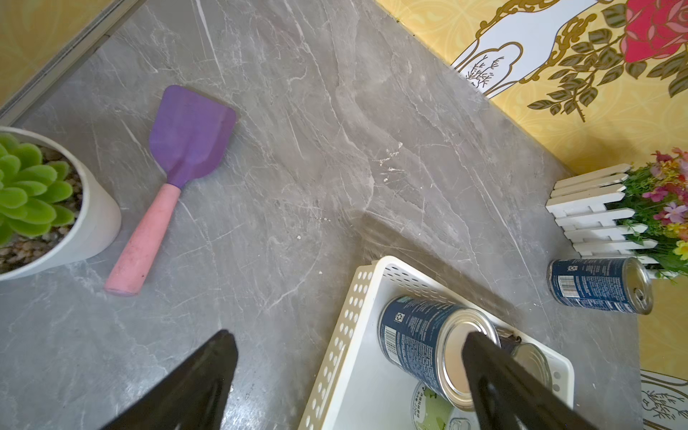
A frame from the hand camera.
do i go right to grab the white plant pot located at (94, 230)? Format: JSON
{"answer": false}

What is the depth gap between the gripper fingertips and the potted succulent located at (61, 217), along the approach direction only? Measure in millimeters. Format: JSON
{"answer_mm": 72}

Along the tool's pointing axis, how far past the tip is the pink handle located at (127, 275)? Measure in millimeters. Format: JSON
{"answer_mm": 99}

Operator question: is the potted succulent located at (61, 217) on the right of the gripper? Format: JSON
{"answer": false}

